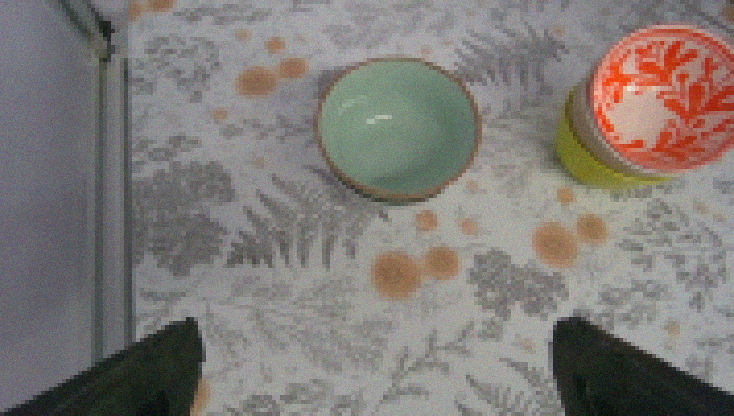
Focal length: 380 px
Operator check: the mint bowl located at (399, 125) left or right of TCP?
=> Right, I think.
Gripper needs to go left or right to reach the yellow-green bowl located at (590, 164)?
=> Right for the yellow-green bowl located at (590, 164).
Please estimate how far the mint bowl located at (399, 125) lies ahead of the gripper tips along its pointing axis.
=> Something like 0.242 m.
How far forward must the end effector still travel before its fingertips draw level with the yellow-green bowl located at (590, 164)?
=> About 0.229 m.
